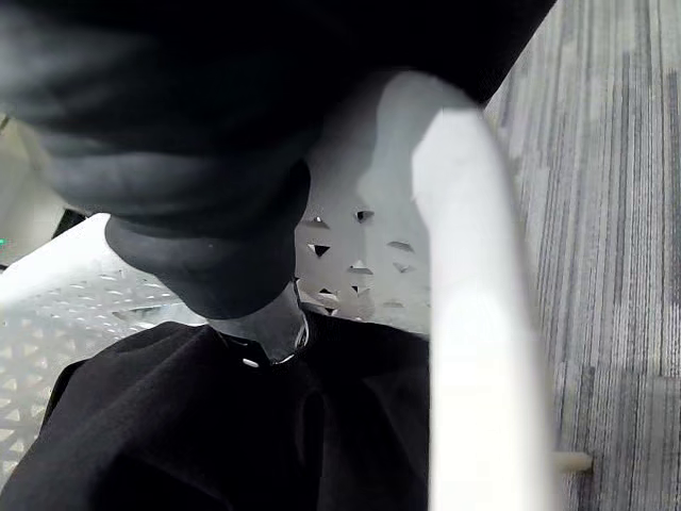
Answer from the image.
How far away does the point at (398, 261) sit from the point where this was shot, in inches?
2.9
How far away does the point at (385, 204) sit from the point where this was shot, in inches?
2.5
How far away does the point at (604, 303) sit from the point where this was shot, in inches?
21.4
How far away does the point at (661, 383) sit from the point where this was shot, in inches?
18.1
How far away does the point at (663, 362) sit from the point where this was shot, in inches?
18.4
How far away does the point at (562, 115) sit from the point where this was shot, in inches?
28.0
